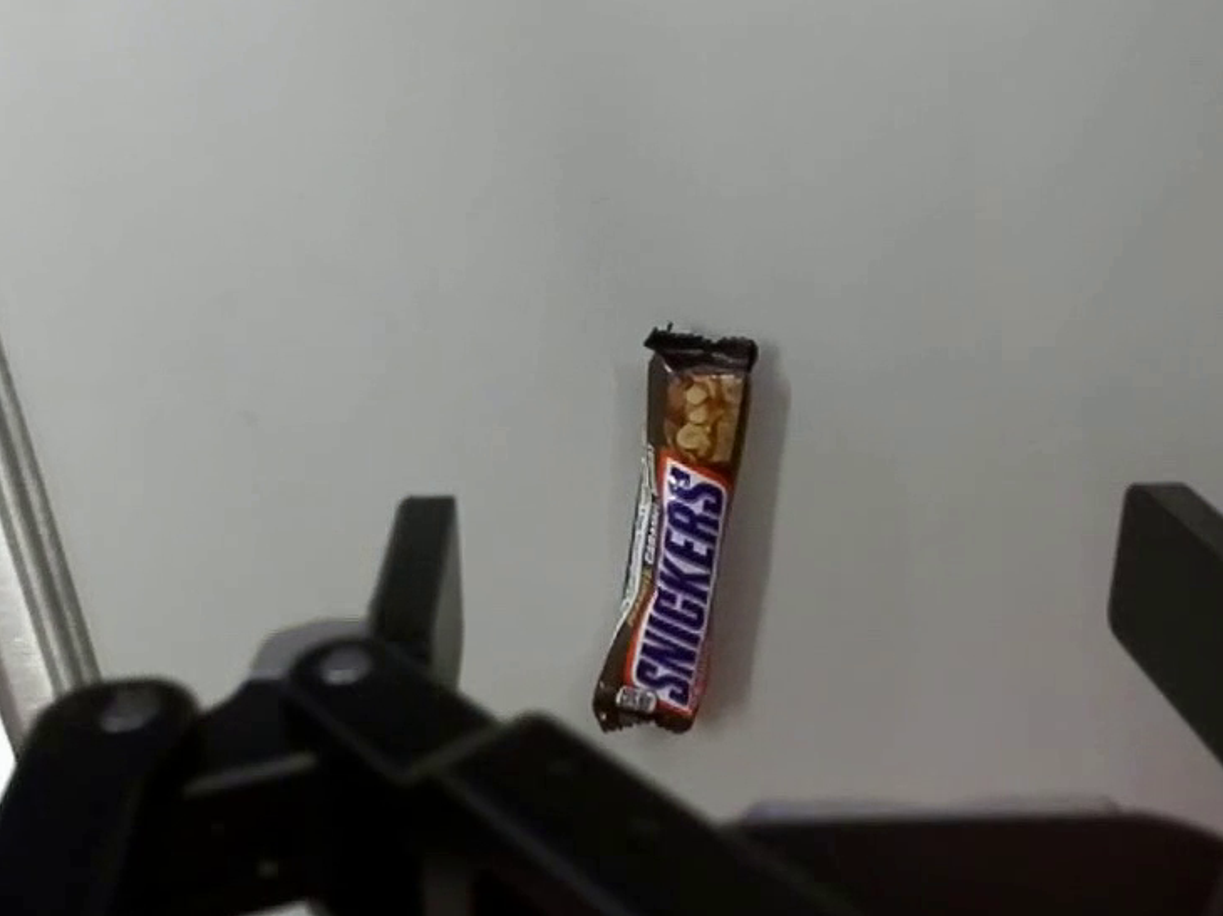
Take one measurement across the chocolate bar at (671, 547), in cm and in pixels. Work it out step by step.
Physical size: about 12.3 cm
Endpoints: (646, 722), (702, 336)
Apparent size = sqrt((702 - 646)^2 + (722 - 336)^2) = 390 px
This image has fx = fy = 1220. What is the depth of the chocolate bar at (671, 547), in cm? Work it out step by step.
Distance from the camera = focal length * physical size / apparent size = 1220 * 12.3 / 390 = 38.5 cm
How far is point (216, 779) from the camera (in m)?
0.104
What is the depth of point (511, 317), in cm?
37.4
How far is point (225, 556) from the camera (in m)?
0.390
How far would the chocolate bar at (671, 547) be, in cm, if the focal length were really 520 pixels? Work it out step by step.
Distance from the camera = focal length * physical size / apparent size = 520 * 12.3 / 390 = 16.4 cm
